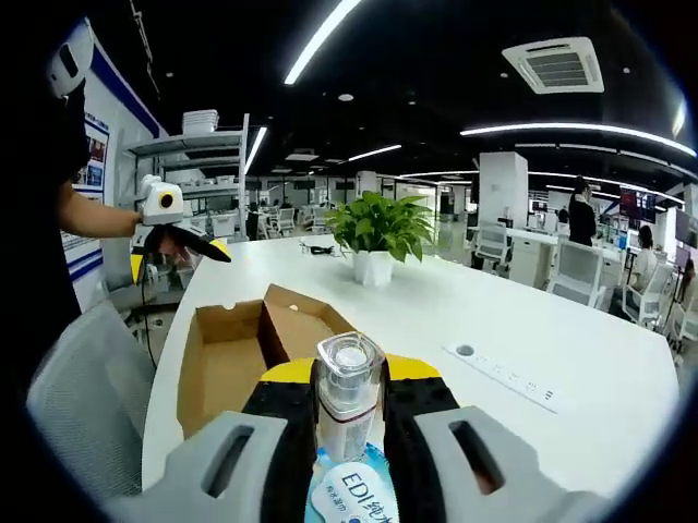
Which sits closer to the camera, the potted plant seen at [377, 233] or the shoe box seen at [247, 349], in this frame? shoe box
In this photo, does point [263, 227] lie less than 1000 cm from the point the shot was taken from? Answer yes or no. Yes
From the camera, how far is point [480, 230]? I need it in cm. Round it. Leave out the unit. 302
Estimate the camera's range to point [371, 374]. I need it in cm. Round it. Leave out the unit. 9
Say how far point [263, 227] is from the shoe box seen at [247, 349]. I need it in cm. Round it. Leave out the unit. 561
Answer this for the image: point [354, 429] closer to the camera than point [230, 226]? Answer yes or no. Yes
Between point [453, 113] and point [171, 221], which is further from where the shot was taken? point [453, 113]
